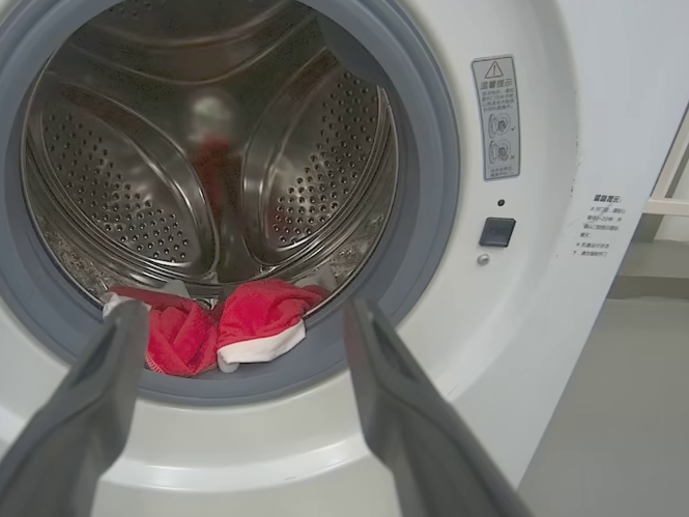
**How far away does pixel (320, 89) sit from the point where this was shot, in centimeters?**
about 63.0 centimeters

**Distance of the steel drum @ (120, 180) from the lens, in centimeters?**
about 62.6 centimeters

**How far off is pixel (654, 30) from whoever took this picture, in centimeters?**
about 33.2 centimeters

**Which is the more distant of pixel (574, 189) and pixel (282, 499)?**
pixel (282, 499)

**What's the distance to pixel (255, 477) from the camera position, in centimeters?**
about 43.8 centimeters

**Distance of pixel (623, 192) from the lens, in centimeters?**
about 38.4 centimeters

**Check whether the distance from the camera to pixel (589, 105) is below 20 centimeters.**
no

